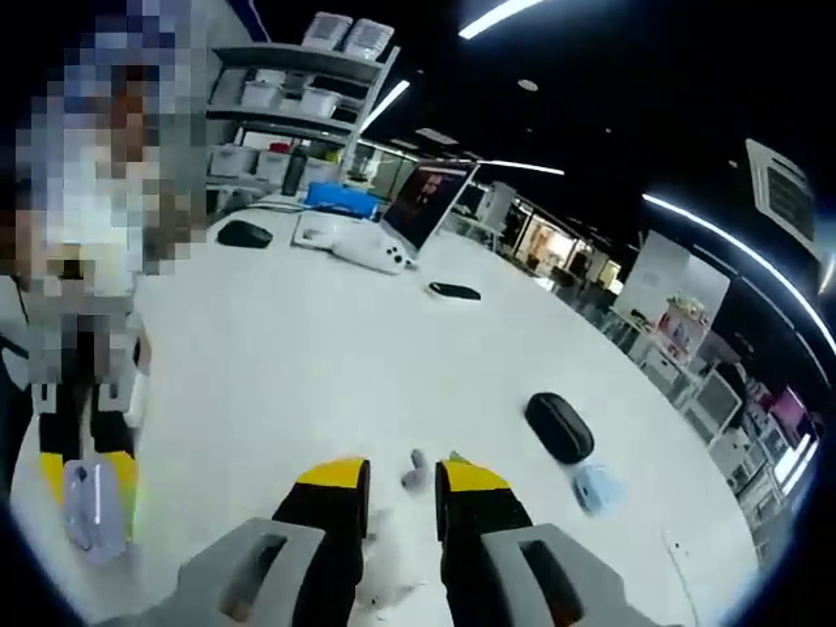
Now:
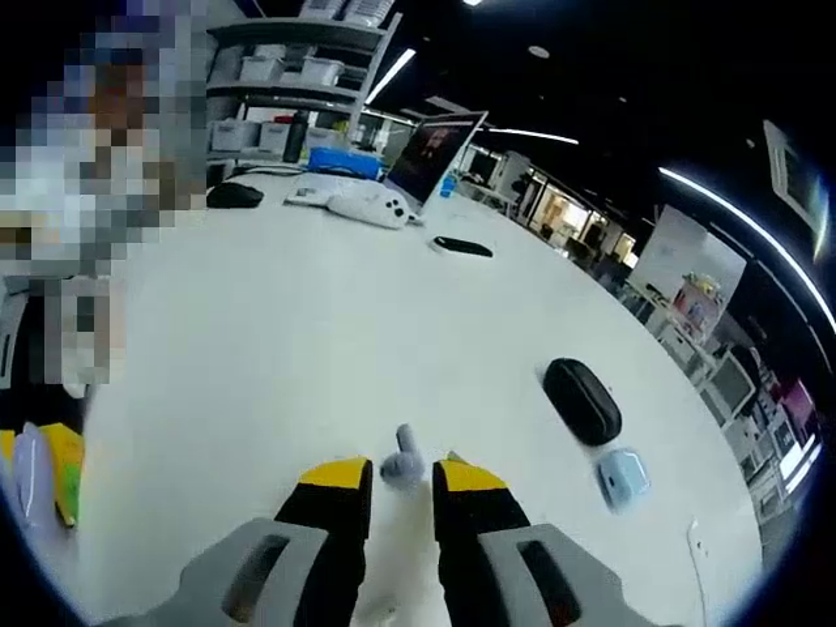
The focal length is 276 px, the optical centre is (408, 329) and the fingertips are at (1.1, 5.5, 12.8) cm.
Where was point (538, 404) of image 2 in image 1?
[520, 432]
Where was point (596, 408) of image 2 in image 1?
[570, 432]
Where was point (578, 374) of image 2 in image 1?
[555, 405]
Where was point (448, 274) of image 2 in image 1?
[440, 317]
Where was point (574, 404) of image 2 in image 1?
[551, 430]
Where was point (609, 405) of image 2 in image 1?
[582, 429]
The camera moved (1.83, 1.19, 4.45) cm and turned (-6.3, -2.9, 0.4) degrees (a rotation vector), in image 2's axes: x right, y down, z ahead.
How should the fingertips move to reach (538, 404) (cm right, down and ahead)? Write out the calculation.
Match in image 1: (520, 432)
Lens distortion: too large to triangulate
Depth by eye ≈ 19.7 cm
Right of the camera ≈ 10.4 cm
Down from the camera ≈ 5.9 cm
From the fingertips = (right, down, depth) − fingertips = (10.4, 5.9, 19.7) − (1.1, 5.5, 12.8) = (9.3, 0.4, 6.9) cm
Is that point where the fingertips would close? no
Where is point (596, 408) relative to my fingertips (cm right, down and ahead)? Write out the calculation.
Match in image 1: (570, 432)
Lens distortion: too large to triangulate
Depth by eye ≈ 17.5 cm
Right of the camera ≈ 14.9 cm
Down from the camera ≈ 6.2 cm
From the fingertips = (right, down, depth) − fingertips = (14.9, 6.2, 17.5) − (1.1, 5.5, 12.8) = (13.8, 0.7, 4.7) cm
Is that point where the fingertips would close? no
